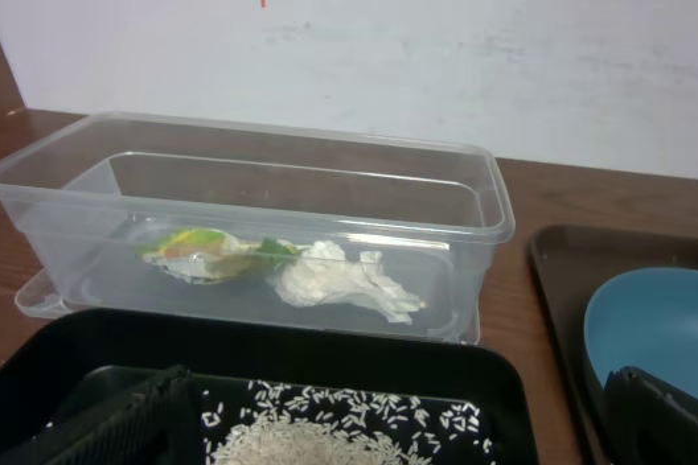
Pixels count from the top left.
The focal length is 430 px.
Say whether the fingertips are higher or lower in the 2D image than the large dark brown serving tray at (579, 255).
lower
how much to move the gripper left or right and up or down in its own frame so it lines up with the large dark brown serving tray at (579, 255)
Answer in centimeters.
16.6 cm right, 12.0 cm down
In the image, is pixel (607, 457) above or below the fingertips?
below
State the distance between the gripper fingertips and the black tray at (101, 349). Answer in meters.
0.242 m
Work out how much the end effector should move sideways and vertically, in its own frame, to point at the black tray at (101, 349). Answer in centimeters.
18.0 cm left, 10.0 cm down
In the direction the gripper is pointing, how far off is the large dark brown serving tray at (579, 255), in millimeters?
285 mm
